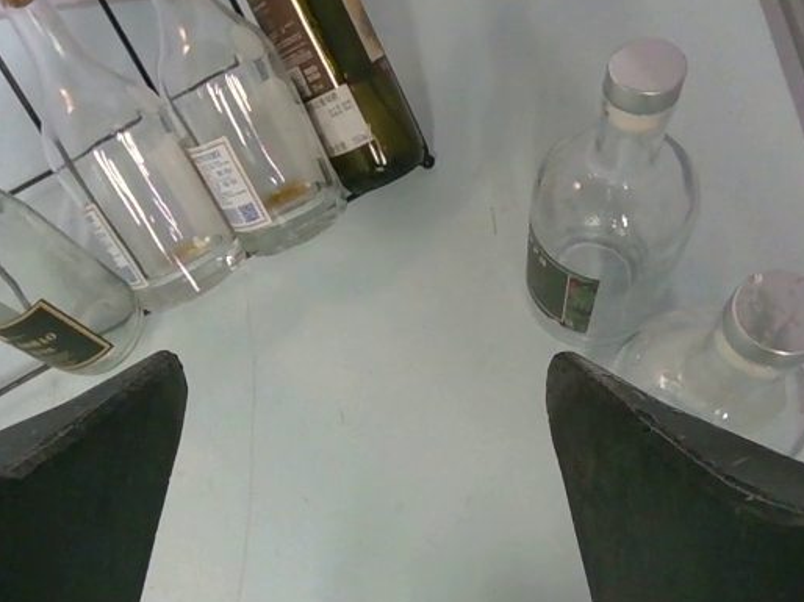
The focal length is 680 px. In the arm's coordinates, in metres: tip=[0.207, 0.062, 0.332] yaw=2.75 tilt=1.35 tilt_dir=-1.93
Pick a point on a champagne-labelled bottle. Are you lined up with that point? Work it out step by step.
Champagne-labelled bottle: at (260, 157)
Going straight down, the gripper lands at: (460, 536)
Error right in the picture: about -0.113 m
Error up in the picture: about 0.239 m
Picture right, in the arm's axes = (cos(yaw), sin(yaw)) = (cos(2.75), sin(2.75)) = (-0.924, 0.382)
Picture up, in the arm's axes = (-sin(yaw), cos(yaw)) = (-0.382, -0.924)
Move = error right * picture right + error up * picture up = -0.113 * (-0.924, 0.382) + 0.239 * (-0.382, -0.924) = (0.013, -0.264) m
New position = tip + move = (0.207, 0.062) + (0.013, -0.264) = (0.220, -0.202) m
Length of the move = sqrt(0.013^2 + (-0.264)^2) = 0.264 m
Lined up (within 0.02 m)? 0.264 >= 0.02, so no
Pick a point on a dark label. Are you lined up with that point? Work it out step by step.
Dark label: at (565, 293)
Going straight down, the gripper lands at: (460, 536)
Error right in the picture: about 0.078 m
Error up in the picture: about 0.130 m
Picture right, in the arm's axes = (cos(yaw), sin(yaw)) = (cos(2.75), sin(2.75)) = (-0.924, 0.382)
Picture up, in the arm's axes = (-sin(yaw), cos(yaw)) = (-0.382, -0.924)
Move = error right * picture right + error up * picture up = 0.078 * (-0.924, 0.382) + 0.130 * (-0.382, -0.924) = (-0.122, -0.090) m
New position = tip + move = (0.207, 0.062) + (-0.122, -0.090) = (0.085, -0.028) m
Length of the move = sqrt((-0.122)^2 + (-0.090)^2) = 0.152 m
Lined up (within 0.02 m)? 0.152 >= 0.02, so no
